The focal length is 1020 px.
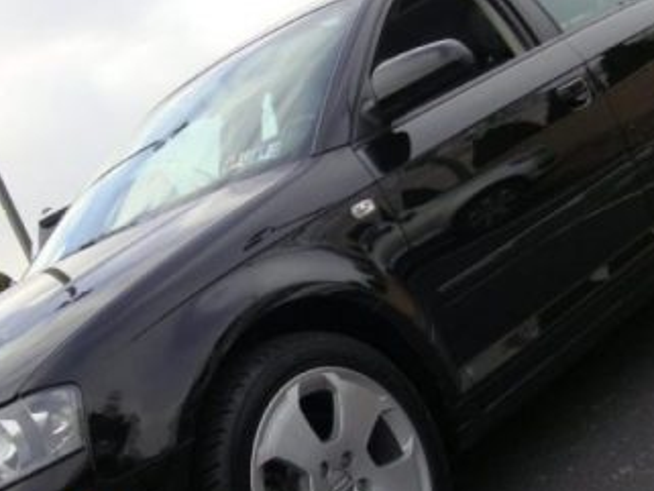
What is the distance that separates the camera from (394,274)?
9.20ft

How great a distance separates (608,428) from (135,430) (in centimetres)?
186

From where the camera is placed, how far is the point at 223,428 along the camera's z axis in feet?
7.40

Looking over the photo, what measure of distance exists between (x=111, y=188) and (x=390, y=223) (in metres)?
1.41

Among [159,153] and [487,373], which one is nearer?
[487,373]

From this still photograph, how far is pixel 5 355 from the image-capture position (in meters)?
2.31

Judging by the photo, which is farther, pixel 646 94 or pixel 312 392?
pixel 646 94

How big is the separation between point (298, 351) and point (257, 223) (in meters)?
0.37

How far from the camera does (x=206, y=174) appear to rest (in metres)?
3.27

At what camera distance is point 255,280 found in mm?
2492

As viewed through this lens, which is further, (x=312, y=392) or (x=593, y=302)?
(x=593, y=302)

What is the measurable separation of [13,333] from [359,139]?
112 cm

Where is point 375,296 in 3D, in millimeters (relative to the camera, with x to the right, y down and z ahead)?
(127, 135, 2719)

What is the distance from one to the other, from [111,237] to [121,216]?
271mm

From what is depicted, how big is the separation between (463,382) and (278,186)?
0.75 meters

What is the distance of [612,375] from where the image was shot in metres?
3.96

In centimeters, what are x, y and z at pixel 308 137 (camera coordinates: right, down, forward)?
(-6, -31, 298)

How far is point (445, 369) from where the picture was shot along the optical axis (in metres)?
2.83

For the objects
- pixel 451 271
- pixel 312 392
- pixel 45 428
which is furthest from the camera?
pixel 451 271

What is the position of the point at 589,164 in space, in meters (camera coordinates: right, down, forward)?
(0.86, -0.27, 3.49)

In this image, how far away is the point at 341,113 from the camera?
9.89 ft

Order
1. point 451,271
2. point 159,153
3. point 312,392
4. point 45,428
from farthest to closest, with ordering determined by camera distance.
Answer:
point 159,153 > point 451,271 > point 312,392 > point 45,428

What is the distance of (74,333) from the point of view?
7.34 ft
